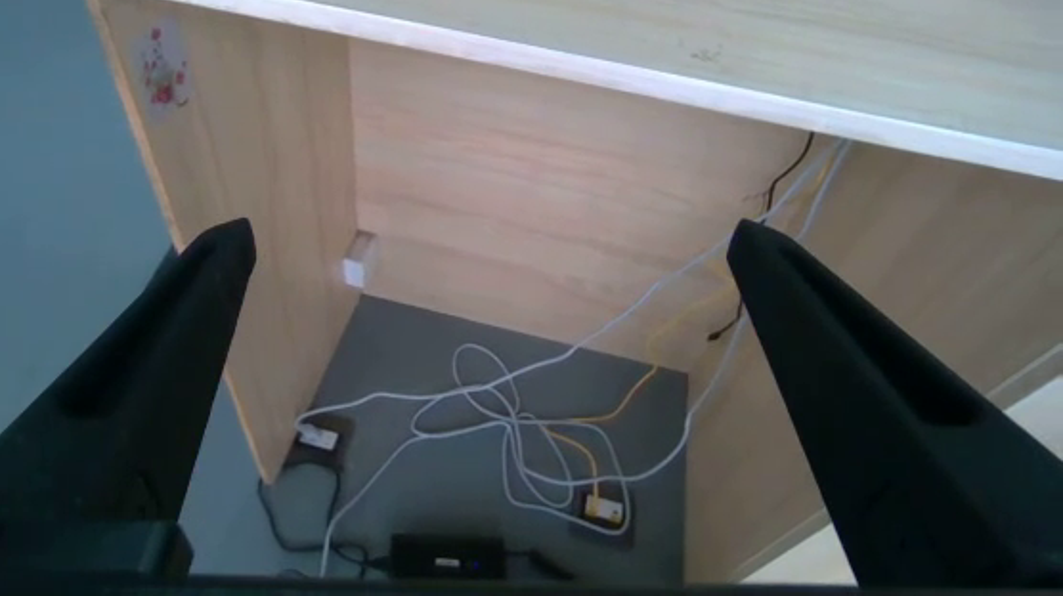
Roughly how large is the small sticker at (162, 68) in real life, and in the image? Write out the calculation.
True size ≈ 7.2 cm
Edge pixels: (150, 29), (175, 107)
Size in the image = √((175 − 150)² + (107 − 29)²) = 82 px
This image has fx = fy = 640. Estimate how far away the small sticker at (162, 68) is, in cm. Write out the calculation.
Depth = focal length × true size / size in the image = 640 × 7.2 / 82 = 56.2 cm
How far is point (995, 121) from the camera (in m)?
0.371
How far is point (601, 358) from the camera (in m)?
1.331
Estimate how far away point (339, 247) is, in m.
1.155
